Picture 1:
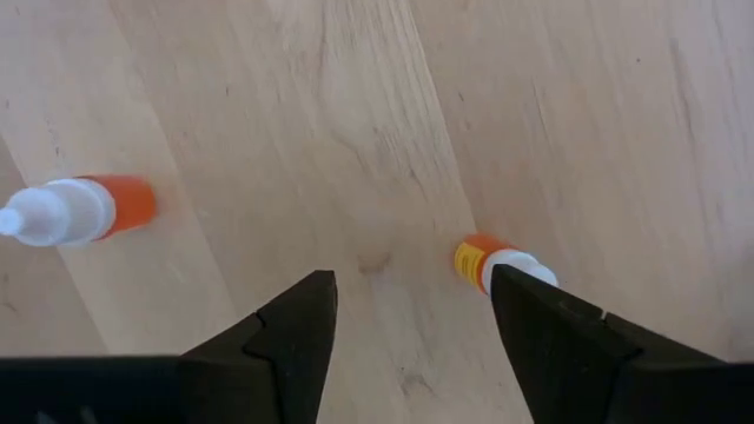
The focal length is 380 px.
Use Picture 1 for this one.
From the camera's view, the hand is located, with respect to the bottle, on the right.
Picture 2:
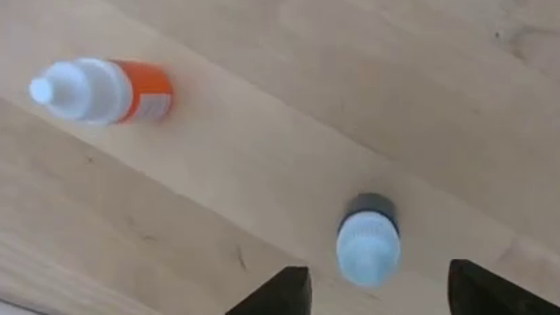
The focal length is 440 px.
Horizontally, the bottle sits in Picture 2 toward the left.
